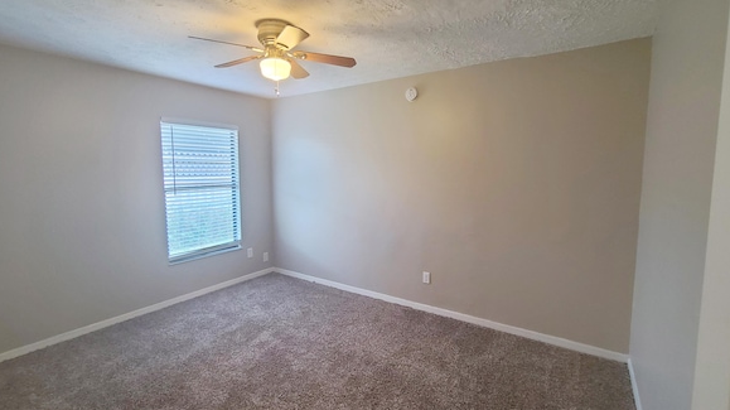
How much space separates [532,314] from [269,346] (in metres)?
2.23

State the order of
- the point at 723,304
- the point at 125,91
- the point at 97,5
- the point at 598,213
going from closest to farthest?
the point at 723,304 < the point at 97,5 < the point at 598,213 < the point at 125,91

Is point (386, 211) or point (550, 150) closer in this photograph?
point (550, 150)

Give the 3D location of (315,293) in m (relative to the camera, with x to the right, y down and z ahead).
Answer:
(-0.58, 1.02, 3.74)

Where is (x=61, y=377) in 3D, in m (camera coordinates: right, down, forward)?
(-2.12, 1.20, 2.21)

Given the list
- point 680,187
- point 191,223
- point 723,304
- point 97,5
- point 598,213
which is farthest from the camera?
point 191,223

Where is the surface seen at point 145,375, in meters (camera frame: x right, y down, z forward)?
(-1.55, 1.20, 2.25)

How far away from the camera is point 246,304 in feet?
11.2

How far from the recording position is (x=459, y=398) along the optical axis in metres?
2.10

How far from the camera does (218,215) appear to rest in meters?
3.85

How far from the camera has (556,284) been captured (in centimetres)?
267

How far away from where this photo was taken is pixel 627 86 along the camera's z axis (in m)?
2.27

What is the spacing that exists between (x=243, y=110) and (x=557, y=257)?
3710 millimetres

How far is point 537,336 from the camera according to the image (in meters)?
2.78

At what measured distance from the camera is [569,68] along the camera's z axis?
247 centimetres

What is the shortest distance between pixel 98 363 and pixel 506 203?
11.3 ft

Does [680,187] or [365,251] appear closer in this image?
[680,187]

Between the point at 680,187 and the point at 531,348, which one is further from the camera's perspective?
the point at 531,348

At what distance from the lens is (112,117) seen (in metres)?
2.86

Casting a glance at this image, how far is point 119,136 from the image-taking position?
291 centimetres

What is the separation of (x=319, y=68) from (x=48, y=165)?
2381 mm

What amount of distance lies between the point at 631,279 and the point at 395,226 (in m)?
1.94

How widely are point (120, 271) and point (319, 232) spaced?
80.6 inches
